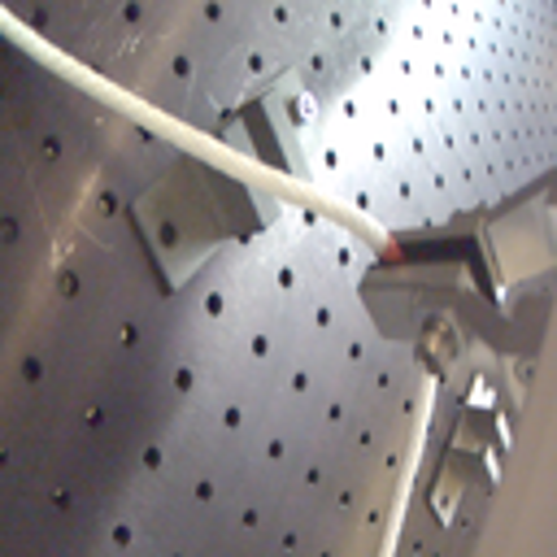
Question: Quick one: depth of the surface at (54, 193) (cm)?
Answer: 13.2

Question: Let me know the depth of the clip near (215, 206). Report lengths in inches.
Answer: 6.4

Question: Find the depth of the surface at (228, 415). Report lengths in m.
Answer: 0.179

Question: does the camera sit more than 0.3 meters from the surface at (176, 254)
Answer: no

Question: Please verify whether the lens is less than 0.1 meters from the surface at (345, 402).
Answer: no

